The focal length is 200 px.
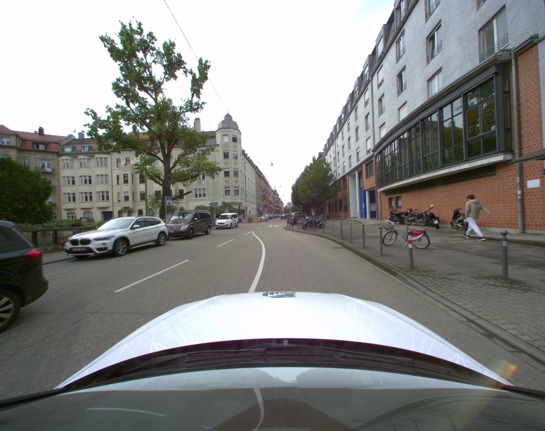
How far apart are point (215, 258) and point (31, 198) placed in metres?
15.1

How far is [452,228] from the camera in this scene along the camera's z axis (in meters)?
11.3

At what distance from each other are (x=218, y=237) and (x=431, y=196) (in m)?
14.8

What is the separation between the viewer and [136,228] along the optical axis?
354 inches

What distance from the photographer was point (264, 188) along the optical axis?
3127 inches

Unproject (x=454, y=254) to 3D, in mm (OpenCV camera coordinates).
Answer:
(5193, 1155, 5932)

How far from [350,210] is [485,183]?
74.6 feet

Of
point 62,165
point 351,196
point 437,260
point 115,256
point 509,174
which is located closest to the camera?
point 437,260

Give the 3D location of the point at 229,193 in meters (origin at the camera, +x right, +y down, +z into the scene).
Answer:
(-9.38, -4.21, 40.84)

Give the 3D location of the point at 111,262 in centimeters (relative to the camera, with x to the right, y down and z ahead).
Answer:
(-586, 168, 727)

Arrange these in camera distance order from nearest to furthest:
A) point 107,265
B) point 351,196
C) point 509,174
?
point 107,265 < point 509,174 < point 351,196

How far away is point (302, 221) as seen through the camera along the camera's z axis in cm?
2039

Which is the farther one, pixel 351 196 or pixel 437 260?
pixel 351 196

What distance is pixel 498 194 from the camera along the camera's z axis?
30.1 feet

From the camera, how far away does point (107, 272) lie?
5.89 m

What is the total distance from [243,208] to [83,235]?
113ft

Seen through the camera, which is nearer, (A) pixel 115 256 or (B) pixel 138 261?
(B) pixel 138 261

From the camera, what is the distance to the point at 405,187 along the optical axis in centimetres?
1662

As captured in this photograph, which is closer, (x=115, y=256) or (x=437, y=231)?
(x=115, y=256)

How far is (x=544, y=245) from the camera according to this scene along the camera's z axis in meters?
5.98

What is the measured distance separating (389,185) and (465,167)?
7.38 m

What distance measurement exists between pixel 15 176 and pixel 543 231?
88.1 feet

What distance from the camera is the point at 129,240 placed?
8601 millimetres
